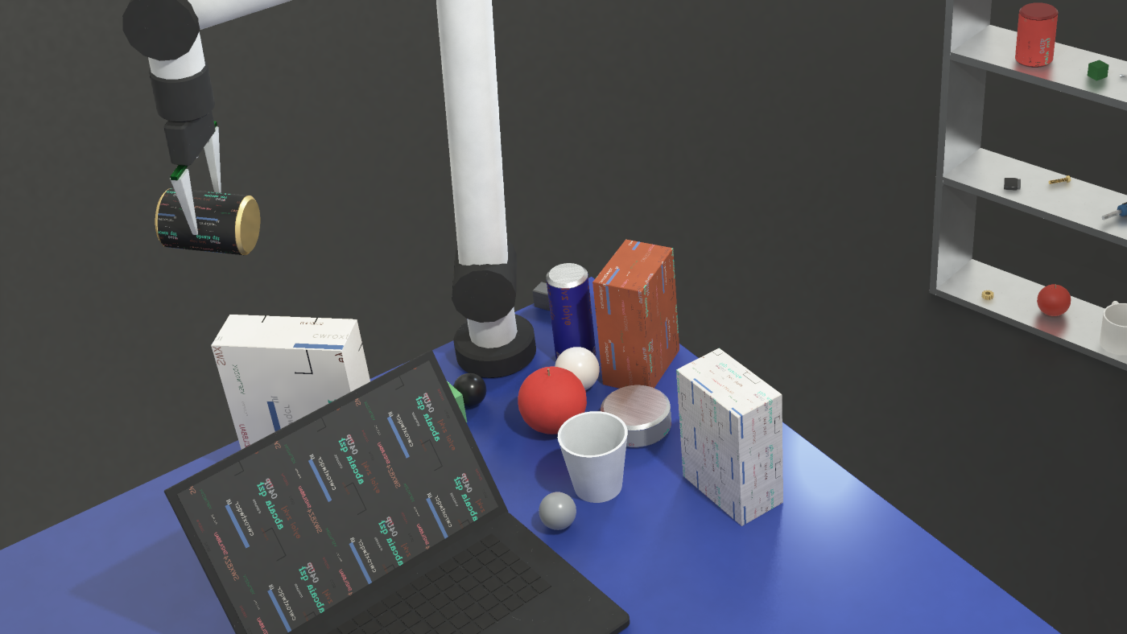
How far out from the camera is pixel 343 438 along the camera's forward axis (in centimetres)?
167.6

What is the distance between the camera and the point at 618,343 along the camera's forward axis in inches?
74.60

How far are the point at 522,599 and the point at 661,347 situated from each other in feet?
1.384

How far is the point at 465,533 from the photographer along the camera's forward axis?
1734mm

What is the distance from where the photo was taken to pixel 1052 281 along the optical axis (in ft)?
11.554

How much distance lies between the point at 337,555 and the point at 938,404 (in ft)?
6.117

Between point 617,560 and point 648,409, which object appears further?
point 648,409

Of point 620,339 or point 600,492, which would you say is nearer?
point 600,492

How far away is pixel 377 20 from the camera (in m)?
5.020

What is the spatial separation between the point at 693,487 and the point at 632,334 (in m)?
0.213

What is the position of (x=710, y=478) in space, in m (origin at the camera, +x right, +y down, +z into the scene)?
(0.167, 0.184, 1.739)

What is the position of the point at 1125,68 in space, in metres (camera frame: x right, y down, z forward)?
(1.115, -0.492, 3.032)

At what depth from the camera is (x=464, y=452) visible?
1742 millimetres

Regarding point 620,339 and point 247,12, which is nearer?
point 247,12

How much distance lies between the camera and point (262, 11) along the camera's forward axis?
5.164 metres

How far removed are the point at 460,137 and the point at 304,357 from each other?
315mm

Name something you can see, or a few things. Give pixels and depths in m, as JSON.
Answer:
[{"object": "cup", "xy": [594, 441], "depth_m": 1.797}, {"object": "ball", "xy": [580, 364], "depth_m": 1.907}]

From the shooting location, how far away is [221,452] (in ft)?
6.277
